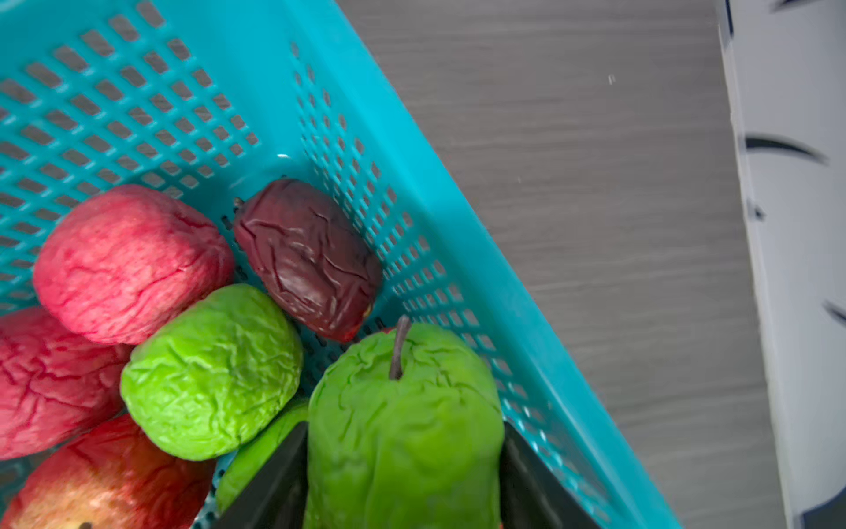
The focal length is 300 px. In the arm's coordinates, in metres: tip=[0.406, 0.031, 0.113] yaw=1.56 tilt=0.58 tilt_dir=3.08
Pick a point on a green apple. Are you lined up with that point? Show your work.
Green apple: at (406, 430)
Going straight down, the gripper lands at: (413, 435)
Gap right in the picture ≈ -0.003 m
Gap up in the picture ≈ 0.011 m
Picture right, in the arm's axes = (cos(yaw), sin(yaw)) = (cos(1.56), sin(1.56)) = (0.011, 1.000)
Picture up, in the arm's axes = (-sin(yaw), cos(yaw)) = (-1.000, 0.011)
Move = gap right * picture right + gap up * picture up = -0.003 * (0.011, 1.000) + 0.011 * (-1.000, 0.011) = (-0.011, -0.003) m
New position = tip + move = (0.406, 0.031) + (-0.011, -0.003) = (0.395, 0.028) m
Length of the move = sqrt((-0.011)^2 + (-0.003)^2) = 0.011 m
Lined up (within 0.02 m)? 0.011 < 0.02, so yes
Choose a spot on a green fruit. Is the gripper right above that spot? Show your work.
Green fruit: at (209, 379)
Going straight down, the gripper lands at: (413, 435)
Gap right in the picture ≈ -0.083 m
Gap up in the picture ≈ 0.009 m
Picture right, in the arm's axes = (cos(yaw), sin(yaw)) = (cos(1.56), sin(1.56)) = (0.011, 1.000)
Picture up, in the arm's axes = (-sin(yaw), cos(yaw)) = (-1.000, 0.011)
Move = gap right * picture right + gap up * picture up = -0.083 * (0.011, 1.000) + 0.009 * (-1.000, 0.011) = (-0.010, -0.083) m
New position = tip + move = (0.406, 0.031) + (-0.010, -0.083) = (0.396, -0.052) m
Length of the move = sqrt((-0.010)^2 + (-0.083)^2) = 0.084 m
Lined up (within 0.02 m)? 0.084 >= 0.02, so no
